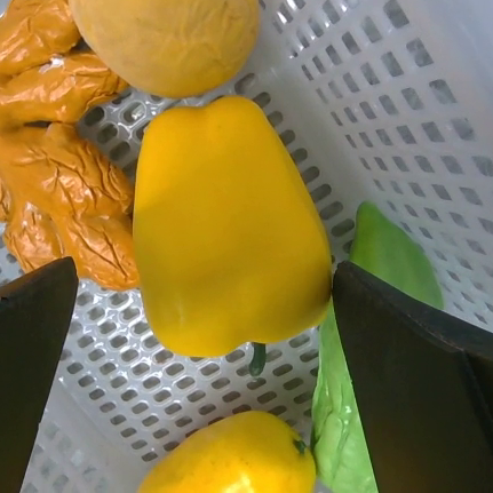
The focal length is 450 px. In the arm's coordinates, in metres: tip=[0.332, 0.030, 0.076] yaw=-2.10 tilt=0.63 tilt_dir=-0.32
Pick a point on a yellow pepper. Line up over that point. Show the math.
Yellow pepper: at (232, 247)
Spot straight below the gripper: (201, 271)
Gap right in the picture: about 0.011 m
Gap up in the picture: about 0.011 m
Picture right, in the arm's axes = (cos(yaw), sin(yaw)) = (cos(-2.10), sin(-2.10)) = (-0.505, -0.863)
Picture up, in the arm's axes = (-sin(yaw), cos(yaw)) = (0.863, -0.505)
Move = gap right * picture right + gap up * picture up = 0.011 * (-0.505, -0.863) + 0.011 * (0.863, -0.505) = (0.004, -0.015) m
New position = tip + move = (0.332, 0.030) + (0.004, -0.015) = (0.336, 0.015) m
Distance to move = sqrt(0.004^2 + (-0.015)^2) = 0.016 m
Lined up before moving (within 0.02 m)? 0.016 < 0.02, so yes
